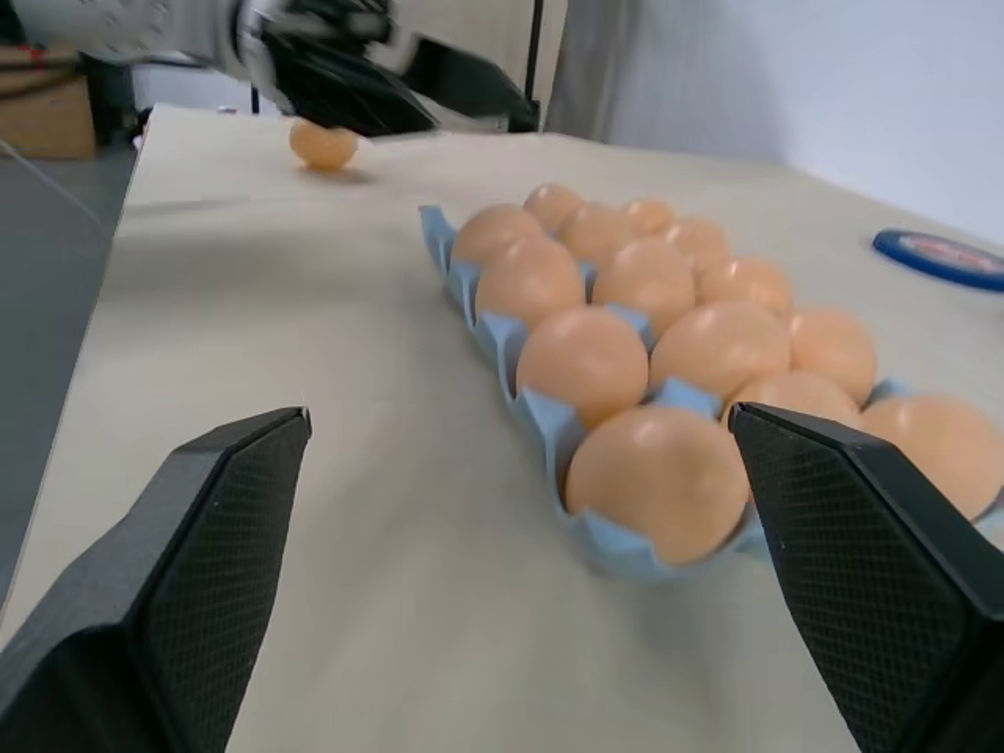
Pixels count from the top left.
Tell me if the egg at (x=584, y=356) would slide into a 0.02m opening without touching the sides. No
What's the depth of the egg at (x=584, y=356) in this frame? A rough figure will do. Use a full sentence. Judging by eye, the egg at (x=584, y=356) is 0.18m from the camera.
